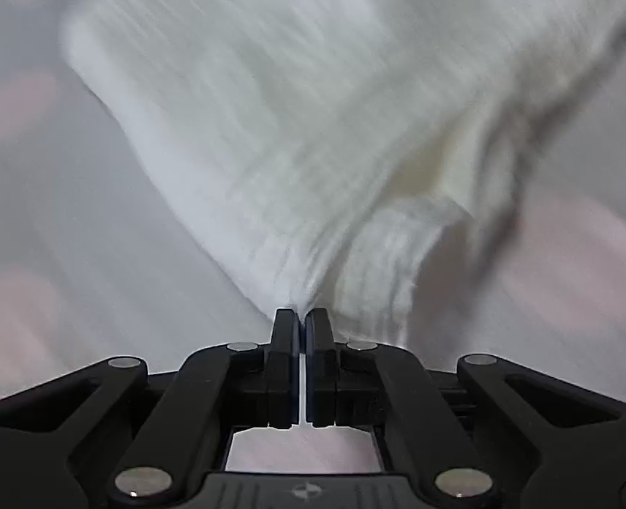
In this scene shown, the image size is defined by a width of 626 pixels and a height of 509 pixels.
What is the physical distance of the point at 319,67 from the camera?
0.272 metres

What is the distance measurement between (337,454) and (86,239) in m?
0.166

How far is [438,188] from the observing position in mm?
212

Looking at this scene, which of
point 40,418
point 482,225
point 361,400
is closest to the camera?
point 40,418

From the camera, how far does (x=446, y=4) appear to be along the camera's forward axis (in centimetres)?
28.0

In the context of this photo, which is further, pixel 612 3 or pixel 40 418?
pixel 612 3

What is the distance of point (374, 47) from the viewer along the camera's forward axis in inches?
10.76

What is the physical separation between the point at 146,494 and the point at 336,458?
0.474 feet

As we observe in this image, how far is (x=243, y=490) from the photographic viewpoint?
0.064m

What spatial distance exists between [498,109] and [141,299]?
185 mm

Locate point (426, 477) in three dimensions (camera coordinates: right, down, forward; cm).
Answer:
(1.5, 2.9, 6.6)

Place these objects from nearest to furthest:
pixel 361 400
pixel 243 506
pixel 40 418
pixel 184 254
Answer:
pixel 243 506, pixel 40 418, pixel 361 400, pixel 184 254

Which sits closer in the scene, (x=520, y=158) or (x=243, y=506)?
(x=243, y=506)

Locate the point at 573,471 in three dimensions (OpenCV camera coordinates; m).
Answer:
(0.034, 0.029, 0.063)

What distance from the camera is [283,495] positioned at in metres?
0.064

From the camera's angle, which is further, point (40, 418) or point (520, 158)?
point (520, 158)

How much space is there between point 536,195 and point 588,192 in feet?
0.084

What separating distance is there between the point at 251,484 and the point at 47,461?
2.8cm

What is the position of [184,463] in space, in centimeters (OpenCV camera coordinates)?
(-1.7, 2.8, 6.9)

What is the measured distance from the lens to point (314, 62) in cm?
27.4

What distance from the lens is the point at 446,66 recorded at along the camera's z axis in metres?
0.260

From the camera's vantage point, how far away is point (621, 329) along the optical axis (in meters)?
0.195

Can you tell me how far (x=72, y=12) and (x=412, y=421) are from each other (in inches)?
17.01
